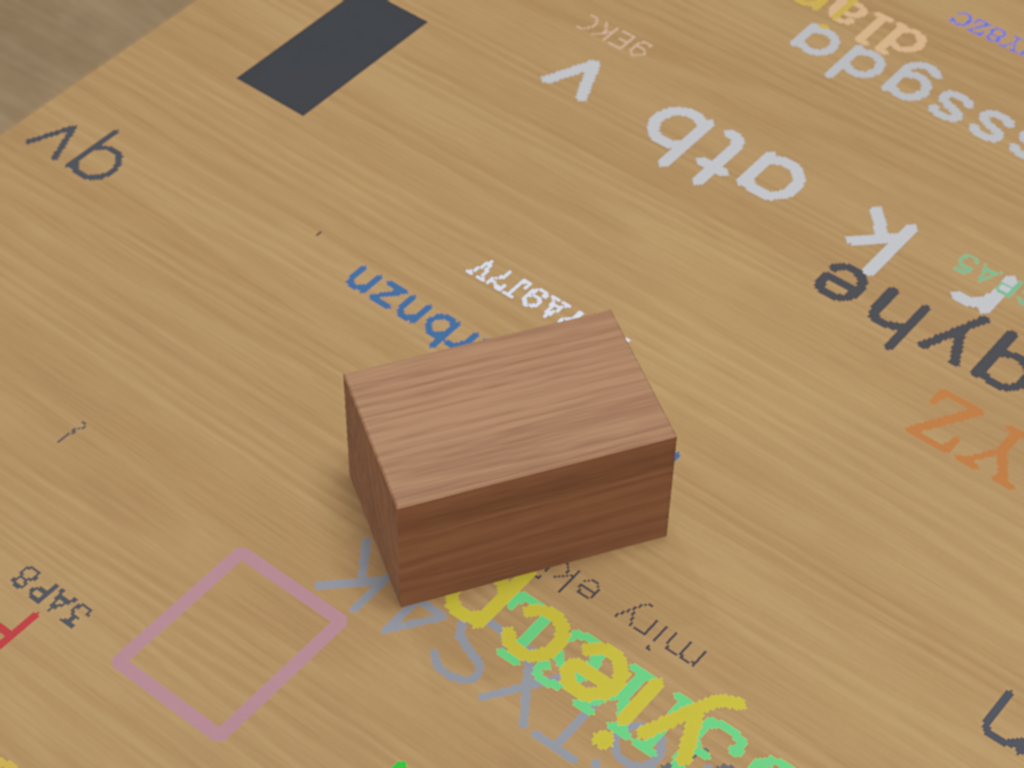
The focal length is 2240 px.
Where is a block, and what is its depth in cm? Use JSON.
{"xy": [508, 456], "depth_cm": 38.2}
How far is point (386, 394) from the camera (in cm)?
39.2
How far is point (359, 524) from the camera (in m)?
0.41
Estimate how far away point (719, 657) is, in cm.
38.9
